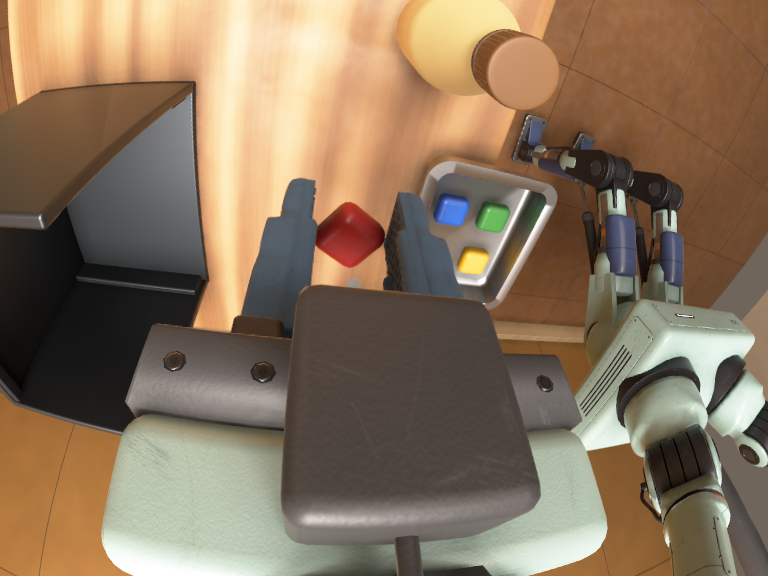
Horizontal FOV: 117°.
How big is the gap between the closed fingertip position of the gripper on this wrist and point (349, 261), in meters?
0.020

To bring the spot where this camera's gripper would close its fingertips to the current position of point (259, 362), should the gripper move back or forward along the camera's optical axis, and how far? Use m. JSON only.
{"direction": "back", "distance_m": 0.086}

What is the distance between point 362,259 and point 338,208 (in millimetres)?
24

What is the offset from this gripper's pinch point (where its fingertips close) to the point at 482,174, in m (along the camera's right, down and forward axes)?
(0.078, -0.044, 0.081)

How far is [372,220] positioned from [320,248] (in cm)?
2.4

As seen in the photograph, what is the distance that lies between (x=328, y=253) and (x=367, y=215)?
2.2 cm

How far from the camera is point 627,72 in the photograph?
0.858 metres

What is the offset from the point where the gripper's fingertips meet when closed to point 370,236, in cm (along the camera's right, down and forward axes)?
(0.8, 1.1, -0.6)

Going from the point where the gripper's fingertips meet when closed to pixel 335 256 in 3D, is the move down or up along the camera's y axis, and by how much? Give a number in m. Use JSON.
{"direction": "down", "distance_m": 0.018}

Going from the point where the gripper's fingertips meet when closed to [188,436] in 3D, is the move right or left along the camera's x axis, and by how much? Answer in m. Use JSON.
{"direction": "left", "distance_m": 0.019}

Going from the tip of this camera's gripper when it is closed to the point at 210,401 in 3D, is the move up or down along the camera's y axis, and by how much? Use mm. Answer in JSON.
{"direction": "down", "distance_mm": 51}

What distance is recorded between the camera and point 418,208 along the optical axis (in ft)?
0.460

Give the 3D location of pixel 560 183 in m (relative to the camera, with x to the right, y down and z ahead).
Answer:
(0.598, -0.354, 1.147)

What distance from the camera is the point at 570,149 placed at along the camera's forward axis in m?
0.761

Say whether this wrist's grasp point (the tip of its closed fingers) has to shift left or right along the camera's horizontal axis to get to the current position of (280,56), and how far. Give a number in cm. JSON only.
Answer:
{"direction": "left", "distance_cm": 5.0}

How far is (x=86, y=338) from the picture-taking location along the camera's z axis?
234 mm

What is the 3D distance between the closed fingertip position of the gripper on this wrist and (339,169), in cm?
11.6

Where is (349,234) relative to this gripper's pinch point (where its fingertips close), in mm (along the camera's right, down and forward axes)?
(0, 10, -8)

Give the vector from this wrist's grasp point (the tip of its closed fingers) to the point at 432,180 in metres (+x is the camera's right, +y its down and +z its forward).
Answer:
(0.045, -0.039, 0.082)

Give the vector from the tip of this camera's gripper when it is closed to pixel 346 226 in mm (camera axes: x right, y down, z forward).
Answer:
(-1, 7, -11)
